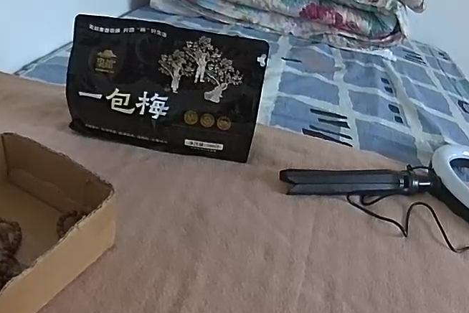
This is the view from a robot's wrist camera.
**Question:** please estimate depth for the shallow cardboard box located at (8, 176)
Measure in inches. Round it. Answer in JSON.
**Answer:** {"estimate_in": 18}

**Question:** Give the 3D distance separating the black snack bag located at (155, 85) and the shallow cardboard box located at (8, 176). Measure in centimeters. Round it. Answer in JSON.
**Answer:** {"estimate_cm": 20}

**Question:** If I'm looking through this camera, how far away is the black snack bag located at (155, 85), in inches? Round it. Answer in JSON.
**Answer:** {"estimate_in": 20}

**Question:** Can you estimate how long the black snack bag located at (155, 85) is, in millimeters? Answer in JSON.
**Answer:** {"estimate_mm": 232}

